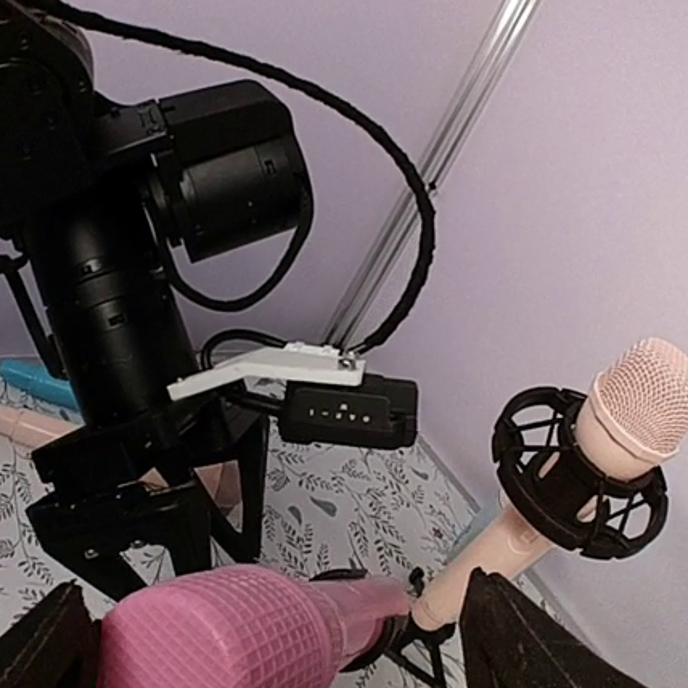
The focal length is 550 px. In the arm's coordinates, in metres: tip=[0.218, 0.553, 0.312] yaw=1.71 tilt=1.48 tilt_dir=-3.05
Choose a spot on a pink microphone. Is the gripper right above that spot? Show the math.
Pink microphone: at (240, 640)
Going straight down, the gripper lands at: (263, 629)
Error right in the image ~ -0.006 m
Error up in the image ~ -0.004 m
Image right, in the arm's axes = (cos(yaw), sin(yaw)) = (cos(1.71), sin(1.71)) = (-0.139, 0.990)
Image up, in the arm's axes = (-sin(yaw), cos(yaw)) = (-0.990, -0.139)
Move = error right * image right + error up * image up = -0.006 * (-0.139, 0.990) + (-0.004) * (-0.990, -0.139) = (0.005, -0.005) m
Goal = tip + move = (0.218, 0.553) + (0.005, -0.005) = (0.223, 0.548) m
Distance to move = sqrt(0.005**2 + (-0.005)**2) = 0.007 m
Lined up (within 0.02 m)? 0.007 < 0.02, so yes
